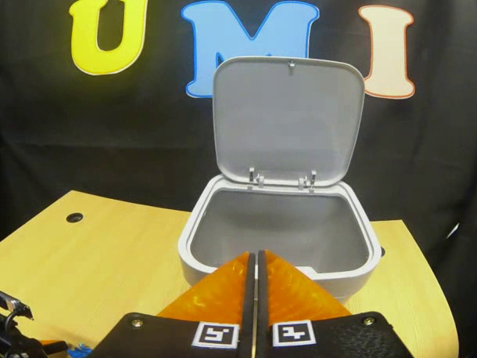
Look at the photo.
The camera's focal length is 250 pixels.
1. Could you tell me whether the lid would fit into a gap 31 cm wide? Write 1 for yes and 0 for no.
1
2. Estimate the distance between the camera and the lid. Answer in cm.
roughly 30.1 cm
